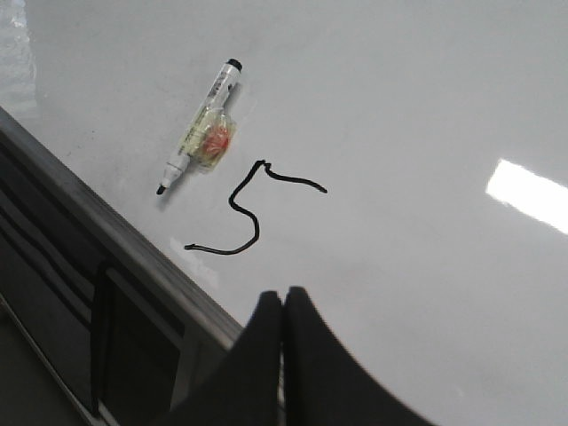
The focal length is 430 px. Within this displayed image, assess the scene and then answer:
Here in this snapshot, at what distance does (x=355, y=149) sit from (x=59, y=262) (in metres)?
0.416

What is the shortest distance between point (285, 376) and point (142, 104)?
37.7 centimetres

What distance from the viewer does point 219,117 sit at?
0.373m

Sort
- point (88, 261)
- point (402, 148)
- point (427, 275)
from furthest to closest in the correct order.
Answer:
1. point (88, 261)
2. point (402, 148)
3. point (427, 275)

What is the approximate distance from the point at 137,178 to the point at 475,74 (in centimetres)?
29.1

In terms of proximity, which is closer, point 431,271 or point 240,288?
point 431,271

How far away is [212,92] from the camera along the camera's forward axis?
0.382 meters

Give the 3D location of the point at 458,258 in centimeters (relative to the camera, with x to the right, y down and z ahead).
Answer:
(11.0, 3.6, 28.2)

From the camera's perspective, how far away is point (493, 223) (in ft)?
0.930

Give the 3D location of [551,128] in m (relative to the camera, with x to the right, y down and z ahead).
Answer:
(0.178, -0.051, 0.295)

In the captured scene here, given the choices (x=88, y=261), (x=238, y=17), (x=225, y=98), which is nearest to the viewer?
(x=225, y=98)

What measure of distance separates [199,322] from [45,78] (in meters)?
0.349

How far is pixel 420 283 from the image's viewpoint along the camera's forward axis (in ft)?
0.932

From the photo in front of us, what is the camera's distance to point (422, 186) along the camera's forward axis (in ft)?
1.007

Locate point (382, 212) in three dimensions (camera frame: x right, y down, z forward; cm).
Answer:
(6.8, 0.6, 30.9)

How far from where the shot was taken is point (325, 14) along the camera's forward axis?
0.397 meters

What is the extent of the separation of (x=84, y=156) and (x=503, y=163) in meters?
0.362

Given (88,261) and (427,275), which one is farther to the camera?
(88,261)

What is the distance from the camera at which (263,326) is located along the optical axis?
9.2 centimetres

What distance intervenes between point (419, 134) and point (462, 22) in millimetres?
105

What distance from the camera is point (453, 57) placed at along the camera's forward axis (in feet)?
1.111

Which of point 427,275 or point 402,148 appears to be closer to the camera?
point 427,275

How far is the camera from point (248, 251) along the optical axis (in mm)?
333
